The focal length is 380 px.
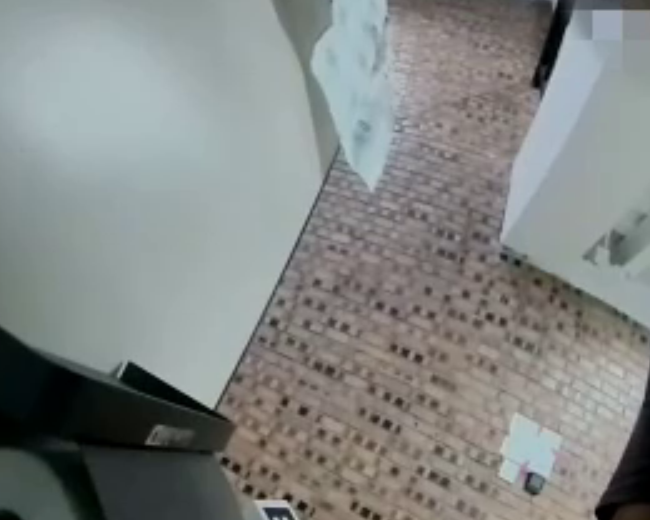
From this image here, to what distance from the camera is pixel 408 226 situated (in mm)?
2833

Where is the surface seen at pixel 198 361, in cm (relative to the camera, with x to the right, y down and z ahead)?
(-12.2, 10.0, 36.2)

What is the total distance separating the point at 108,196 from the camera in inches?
8.04

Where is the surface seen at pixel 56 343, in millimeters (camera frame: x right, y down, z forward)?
(-152, 43, 177)

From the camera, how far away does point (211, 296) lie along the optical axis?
0.35 meters

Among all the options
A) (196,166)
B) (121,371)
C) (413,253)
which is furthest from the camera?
(413,253)

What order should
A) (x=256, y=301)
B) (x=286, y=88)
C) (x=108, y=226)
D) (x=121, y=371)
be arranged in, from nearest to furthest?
(x=108, y=226)
(x=121, y=371)
(x=286, y=88)
(x=256, y=301)

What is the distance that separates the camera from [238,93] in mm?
326

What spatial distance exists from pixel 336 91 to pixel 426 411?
1.84 m

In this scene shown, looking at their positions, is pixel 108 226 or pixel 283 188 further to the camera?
pixel 283 188

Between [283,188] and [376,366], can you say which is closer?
[283,188]

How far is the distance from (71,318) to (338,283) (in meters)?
2.56

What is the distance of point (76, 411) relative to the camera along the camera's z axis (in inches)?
3.41

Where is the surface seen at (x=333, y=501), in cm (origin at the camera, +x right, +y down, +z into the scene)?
(14.1, 125.3, 185.4)

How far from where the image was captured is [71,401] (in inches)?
3.38

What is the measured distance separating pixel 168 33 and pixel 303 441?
2213 mm

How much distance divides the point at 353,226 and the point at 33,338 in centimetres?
286.8

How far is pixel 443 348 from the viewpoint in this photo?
2177 mm

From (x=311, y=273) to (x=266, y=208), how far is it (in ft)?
7.94

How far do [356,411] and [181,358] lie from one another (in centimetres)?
196.4

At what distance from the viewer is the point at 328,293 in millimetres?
2703

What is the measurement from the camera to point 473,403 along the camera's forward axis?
1928mm

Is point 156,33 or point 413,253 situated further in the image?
point 413,253
